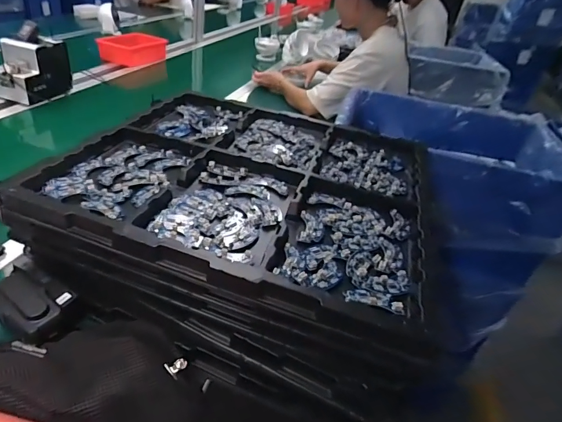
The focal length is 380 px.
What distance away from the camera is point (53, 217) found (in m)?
0.42

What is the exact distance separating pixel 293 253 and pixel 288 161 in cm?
23.5

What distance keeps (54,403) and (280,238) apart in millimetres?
284

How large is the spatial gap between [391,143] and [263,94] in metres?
0.79

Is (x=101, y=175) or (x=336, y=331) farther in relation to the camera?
(x=101, y=175)

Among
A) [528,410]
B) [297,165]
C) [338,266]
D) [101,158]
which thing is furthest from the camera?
[528,410]

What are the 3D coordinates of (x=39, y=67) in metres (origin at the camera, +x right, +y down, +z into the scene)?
(-0.668, -0.395, 0.989)

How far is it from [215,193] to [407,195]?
1.028 ft

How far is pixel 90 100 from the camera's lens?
119.4 cm

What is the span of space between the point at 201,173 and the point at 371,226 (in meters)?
0.26

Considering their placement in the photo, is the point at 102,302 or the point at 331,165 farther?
the point at 331,165

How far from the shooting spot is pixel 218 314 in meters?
0.42

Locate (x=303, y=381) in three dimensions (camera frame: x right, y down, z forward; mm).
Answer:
(23, 179, 406)

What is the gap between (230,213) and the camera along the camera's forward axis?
50.3 cm

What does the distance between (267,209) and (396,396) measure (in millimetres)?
264

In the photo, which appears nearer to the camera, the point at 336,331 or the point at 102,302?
the point at 336,331

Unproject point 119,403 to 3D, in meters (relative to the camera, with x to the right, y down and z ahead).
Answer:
(-0.163, 0.194, 0.369)

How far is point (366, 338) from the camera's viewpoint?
371mm

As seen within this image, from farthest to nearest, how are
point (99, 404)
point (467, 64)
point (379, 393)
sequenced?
1. point (467, 64)
2. point (379, 393)
3. point (99, 404)

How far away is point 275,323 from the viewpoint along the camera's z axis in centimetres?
40.2

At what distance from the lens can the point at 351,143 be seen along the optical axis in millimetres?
753

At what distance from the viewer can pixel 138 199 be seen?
494 millimetres

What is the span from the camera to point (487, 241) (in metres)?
0.90
